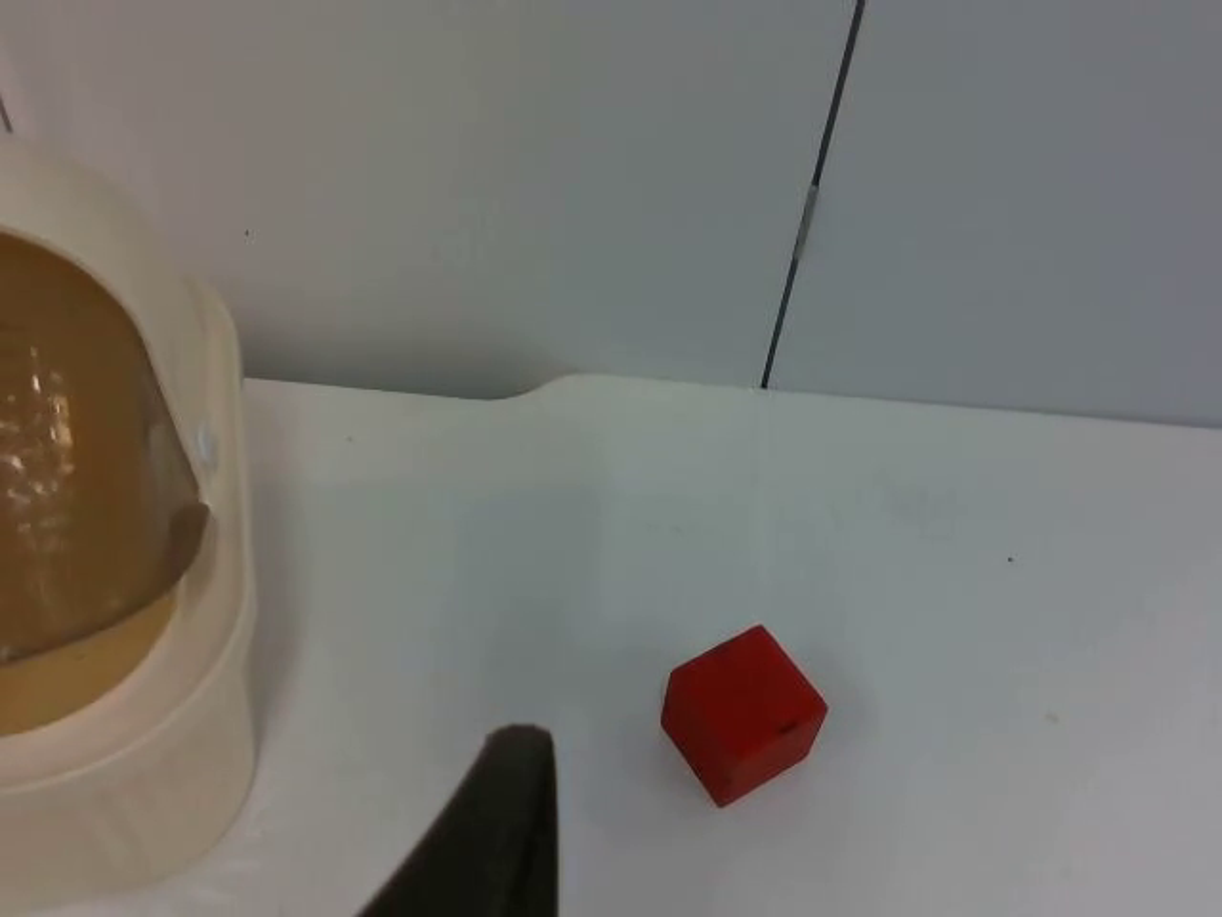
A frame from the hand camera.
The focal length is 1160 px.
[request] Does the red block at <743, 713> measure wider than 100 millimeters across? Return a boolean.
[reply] False
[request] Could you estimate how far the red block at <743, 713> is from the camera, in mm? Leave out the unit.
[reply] 499
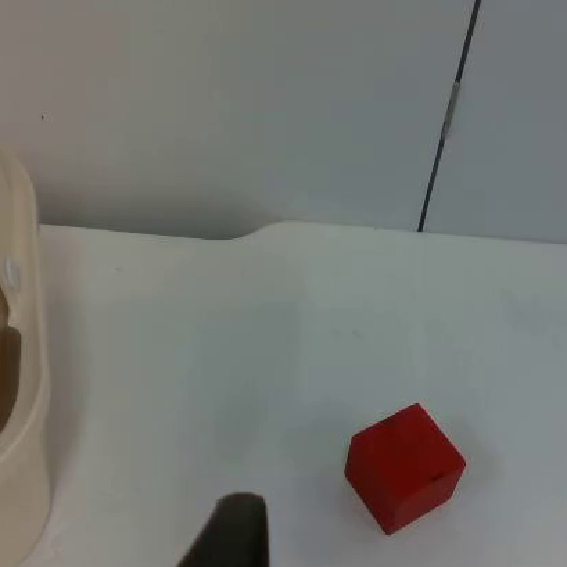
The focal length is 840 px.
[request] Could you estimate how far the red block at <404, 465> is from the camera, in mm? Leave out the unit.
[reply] 499
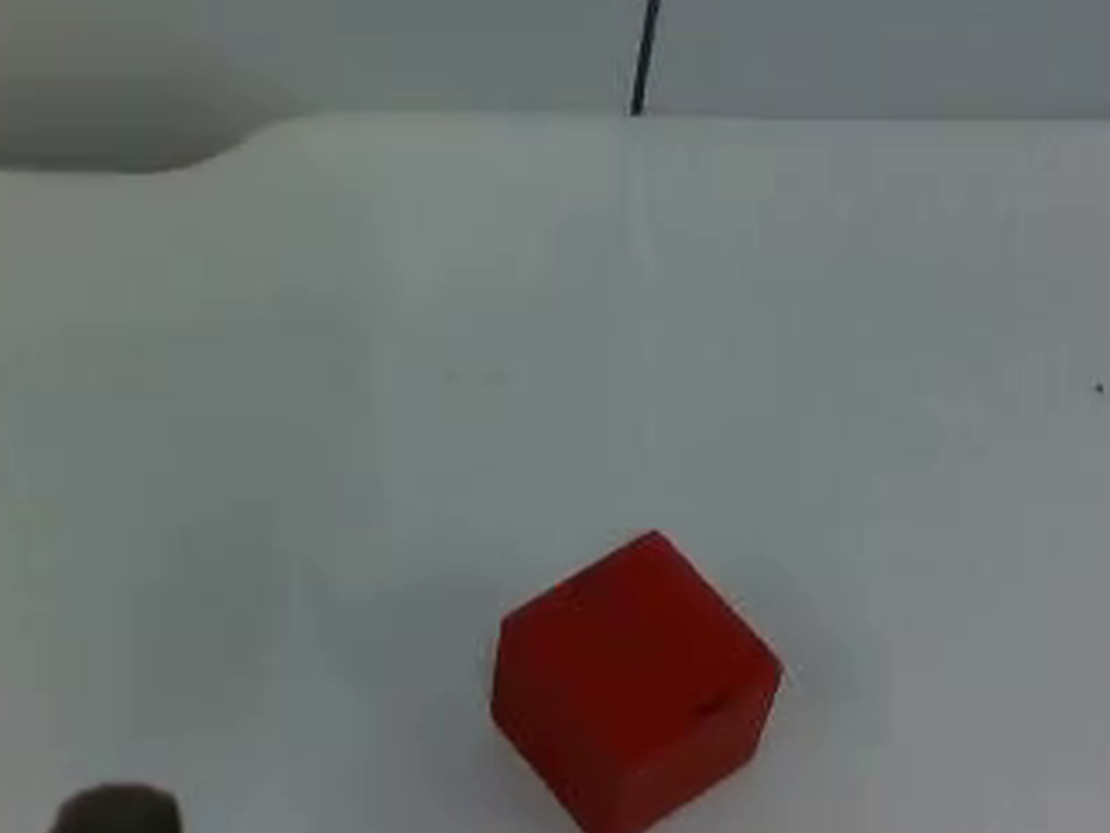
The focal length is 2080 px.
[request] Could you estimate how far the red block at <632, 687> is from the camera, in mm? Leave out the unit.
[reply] 511
